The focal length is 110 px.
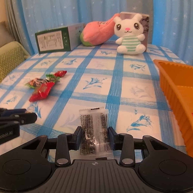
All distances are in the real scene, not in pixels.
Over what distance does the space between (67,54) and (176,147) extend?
0.515 meters

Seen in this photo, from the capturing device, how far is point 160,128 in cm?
18.2

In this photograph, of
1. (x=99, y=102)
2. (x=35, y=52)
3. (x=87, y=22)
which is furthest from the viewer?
(x=35, y=52)

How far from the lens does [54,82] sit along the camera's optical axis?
25.9cm

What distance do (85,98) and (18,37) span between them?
4.891ft

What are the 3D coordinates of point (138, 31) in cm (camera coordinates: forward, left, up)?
(36.2, -16.5, 25.9)

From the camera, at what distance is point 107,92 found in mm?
265

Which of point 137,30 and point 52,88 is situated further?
point 137,30

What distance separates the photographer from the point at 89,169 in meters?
0.049

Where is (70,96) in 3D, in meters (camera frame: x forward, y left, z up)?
(0.263, 0.063, 0.001)

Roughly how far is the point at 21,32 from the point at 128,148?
1566 mm

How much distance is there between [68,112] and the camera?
0.745 feet

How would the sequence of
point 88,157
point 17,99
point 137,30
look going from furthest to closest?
point 137,30
point 17,99
point 88,157

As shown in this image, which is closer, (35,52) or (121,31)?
(121,31)

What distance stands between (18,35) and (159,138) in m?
1.651

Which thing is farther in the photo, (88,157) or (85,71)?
(85,71)

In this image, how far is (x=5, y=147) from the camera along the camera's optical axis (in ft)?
0.516

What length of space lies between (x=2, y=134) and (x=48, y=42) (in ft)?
1.740

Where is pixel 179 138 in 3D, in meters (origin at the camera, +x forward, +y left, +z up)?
(0.158, -0.161, -0.077)

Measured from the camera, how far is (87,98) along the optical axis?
0.254 m

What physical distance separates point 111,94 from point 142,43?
1.133ft

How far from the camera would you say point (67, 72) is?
0.341m

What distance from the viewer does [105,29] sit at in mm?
467
